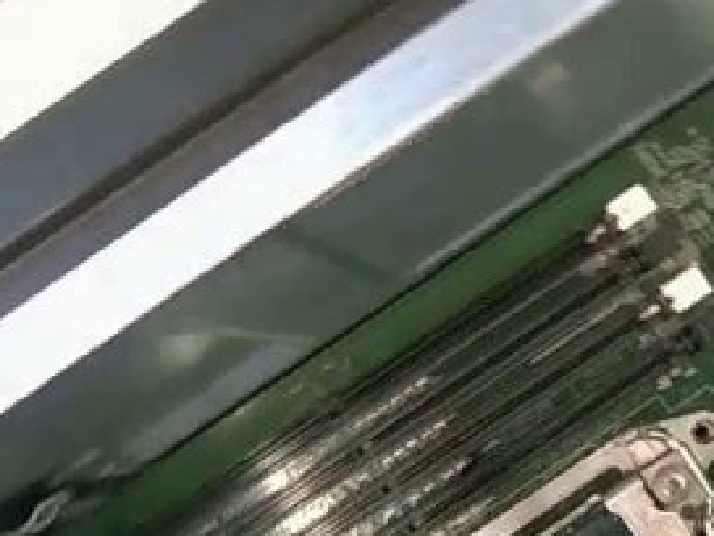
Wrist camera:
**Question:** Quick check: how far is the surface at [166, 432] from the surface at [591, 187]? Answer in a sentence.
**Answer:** In the real scene, the surface at [166, 432] and the surface at [591, 187] are separated by 10.8 cm, point to point.

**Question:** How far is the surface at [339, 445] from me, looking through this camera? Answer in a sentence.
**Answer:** Measured from the camera, the surface at [339, 445] is 23.4 cm away.

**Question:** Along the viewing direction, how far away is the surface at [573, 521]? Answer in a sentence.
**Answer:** The camera sees the surface at [573, 521] at a depth of 22.2 cm.

